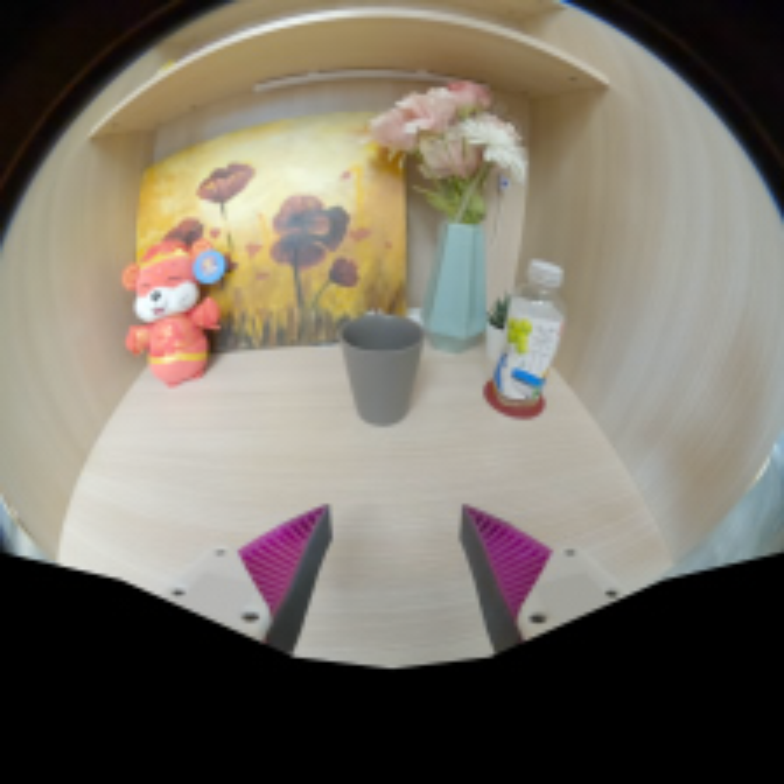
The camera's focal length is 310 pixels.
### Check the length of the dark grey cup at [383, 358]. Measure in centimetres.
12.2

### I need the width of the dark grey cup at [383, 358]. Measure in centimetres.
6.6

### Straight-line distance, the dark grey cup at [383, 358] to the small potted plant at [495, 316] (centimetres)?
24.6

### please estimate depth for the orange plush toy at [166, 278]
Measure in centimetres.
32.3

